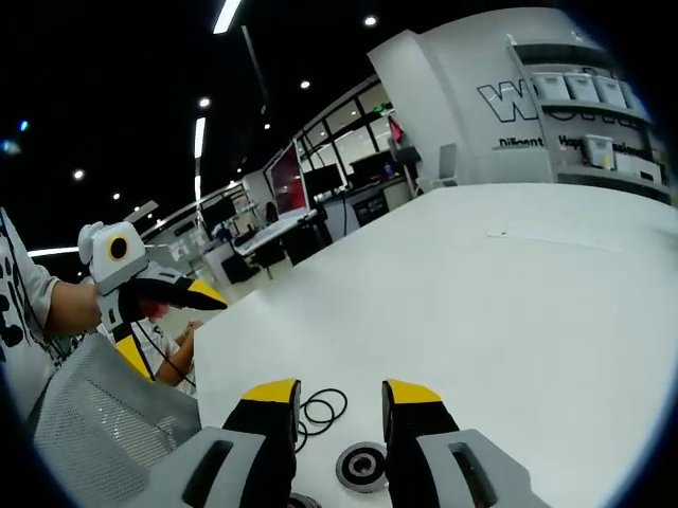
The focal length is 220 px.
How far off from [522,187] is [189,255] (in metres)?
4.918

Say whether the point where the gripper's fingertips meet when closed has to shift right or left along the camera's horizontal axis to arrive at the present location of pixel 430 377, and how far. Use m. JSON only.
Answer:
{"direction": "right", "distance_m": 0.079}

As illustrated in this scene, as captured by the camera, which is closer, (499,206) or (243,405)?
(243,405)

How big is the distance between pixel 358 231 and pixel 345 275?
12.35 inches

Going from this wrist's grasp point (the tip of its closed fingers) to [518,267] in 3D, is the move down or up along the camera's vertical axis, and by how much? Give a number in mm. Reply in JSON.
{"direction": "up", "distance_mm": 65}

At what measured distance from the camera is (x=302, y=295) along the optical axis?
433mm

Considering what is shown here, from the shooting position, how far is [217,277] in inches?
127.86

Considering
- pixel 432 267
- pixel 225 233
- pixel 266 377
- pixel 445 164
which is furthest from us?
pixel 225 233

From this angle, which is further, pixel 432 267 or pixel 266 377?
pixel 432 267

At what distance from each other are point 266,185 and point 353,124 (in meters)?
2.227

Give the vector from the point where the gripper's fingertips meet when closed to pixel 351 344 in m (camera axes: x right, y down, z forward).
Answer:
(0.008, 0.030, 0.137)

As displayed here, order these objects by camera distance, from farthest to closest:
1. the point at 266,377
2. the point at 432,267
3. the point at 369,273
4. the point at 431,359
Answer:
the point at 369,273
the point at 432,267
the point at 266,377
the point at 431,359

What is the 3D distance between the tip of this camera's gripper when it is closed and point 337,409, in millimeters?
92

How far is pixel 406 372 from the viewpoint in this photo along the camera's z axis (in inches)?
7.77

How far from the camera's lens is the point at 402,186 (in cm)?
227.4

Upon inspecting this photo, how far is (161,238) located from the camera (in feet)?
11.958

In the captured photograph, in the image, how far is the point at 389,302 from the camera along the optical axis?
12.40 inches

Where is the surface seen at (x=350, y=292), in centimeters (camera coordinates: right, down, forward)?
(1.5, 4.0, 38.1)

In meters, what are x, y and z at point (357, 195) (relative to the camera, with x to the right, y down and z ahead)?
(0.151, -0.697, 2.035)

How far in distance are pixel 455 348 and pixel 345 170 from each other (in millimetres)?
4106

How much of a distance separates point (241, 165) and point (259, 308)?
4723 millimetres

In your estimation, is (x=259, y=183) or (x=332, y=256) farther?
(x=259, y=183)

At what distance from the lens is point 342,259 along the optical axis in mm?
533

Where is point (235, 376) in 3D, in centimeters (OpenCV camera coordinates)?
(-15.1, 15.3, 26.8)

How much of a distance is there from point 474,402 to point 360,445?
0.321 feet

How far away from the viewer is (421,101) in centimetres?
173.2

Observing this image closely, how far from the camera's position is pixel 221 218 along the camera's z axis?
300.1 cm
